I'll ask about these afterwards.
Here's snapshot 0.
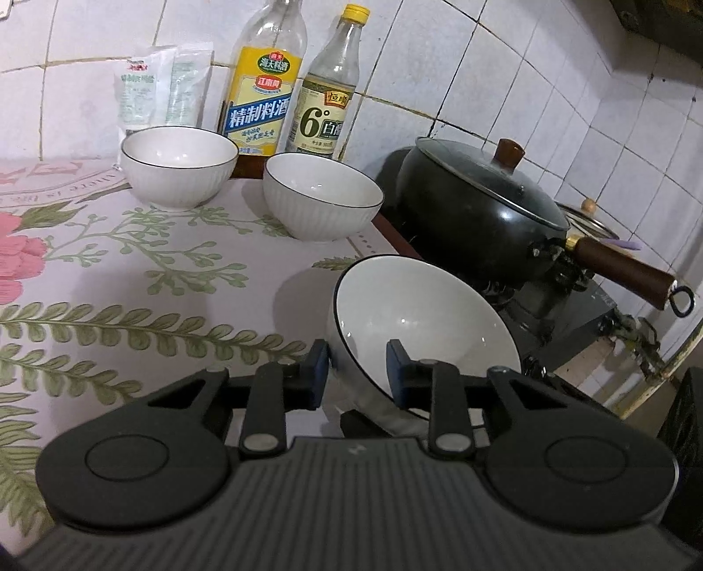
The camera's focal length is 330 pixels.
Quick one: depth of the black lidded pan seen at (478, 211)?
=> The camera is 35 centimetres from the black lidded pan seen at (478, 211).
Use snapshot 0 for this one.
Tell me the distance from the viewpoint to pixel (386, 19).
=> 37 centimetres from the camera.
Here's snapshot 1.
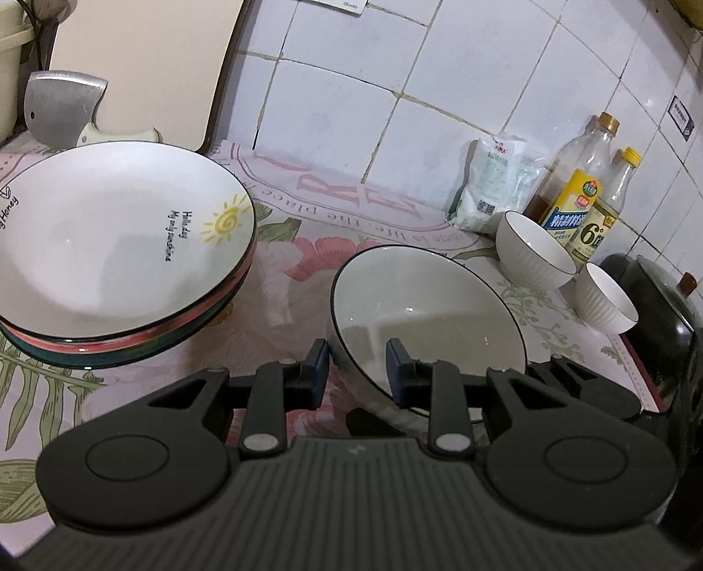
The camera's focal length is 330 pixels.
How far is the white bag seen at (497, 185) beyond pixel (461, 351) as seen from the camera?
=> That's about 19 centimetres.
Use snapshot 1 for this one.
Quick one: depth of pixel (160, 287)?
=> 18 centimetres, roughly.
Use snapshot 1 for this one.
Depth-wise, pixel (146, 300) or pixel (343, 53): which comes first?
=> Pixel (146, 300) is closer to the camera.
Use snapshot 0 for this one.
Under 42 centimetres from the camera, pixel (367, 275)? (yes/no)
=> yes
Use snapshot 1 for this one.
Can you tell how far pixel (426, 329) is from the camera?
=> It's roughly 22 centimetres from the lens.
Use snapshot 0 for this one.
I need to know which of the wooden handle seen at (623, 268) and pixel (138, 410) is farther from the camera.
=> The farther one is the wooden handle seen at (623, 268).
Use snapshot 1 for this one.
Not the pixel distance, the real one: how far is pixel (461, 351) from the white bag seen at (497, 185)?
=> Just about 28 centimetres.
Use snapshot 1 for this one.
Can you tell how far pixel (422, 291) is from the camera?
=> Close to 22 centimetres.
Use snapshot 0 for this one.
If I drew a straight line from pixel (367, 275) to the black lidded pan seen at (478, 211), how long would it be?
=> Best guess: 21 centimetres.
